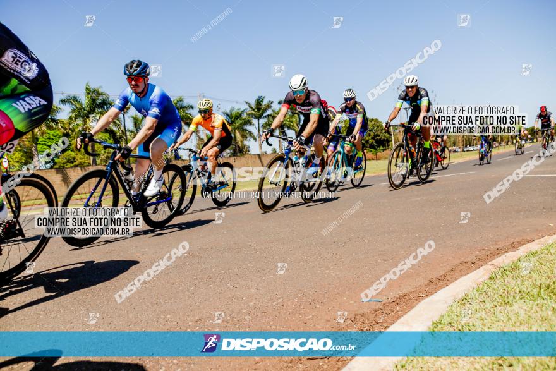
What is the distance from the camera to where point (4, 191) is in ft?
11.3

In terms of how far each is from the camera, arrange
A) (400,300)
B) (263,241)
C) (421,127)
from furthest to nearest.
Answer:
(421,127) > (263,241) > (400,300)

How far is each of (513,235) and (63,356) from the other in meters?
4.47

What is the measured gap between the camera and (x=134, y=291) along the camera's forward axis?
3096 millimetres

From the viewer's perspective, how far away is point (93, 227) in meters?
4.79

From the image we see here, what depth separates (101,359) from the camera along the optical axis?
2045 mm

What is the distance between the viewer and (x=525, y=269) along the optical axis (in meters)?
2.70

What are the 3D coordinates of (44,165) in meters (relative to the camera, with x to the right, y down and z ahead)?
(-37.26, -3.13, 56.31)

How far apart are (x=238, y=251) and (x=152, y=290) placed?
4.19 feet

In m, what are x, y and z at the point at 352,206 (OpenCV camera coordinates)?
(1.40, 0.40, 6.59)

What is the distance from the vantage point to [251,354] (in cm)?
207

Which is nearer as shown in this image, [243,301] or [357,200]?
[243,301]

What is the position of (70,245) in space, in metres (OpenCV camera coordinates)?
(-2.93, 0.85, 4.98)

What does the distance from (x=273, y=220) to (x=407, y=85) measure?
5.18 m

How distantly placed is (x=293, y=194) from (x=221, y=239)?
2.99 metres

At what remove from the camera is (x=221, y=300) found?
109 inches

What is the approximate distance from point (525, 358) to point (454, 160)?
1000 inches

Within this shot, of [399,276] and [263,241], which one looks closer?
[399,276]

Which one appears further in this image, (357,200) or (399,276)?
(357,200)

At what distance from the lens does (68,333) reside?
237 centimetres

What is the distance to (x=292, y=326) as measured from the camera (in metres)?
2.33

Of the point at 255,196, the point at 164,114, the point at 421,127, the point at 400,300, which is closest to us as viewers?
the point at 400,300

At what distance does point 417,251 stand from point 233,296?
6.68 ft
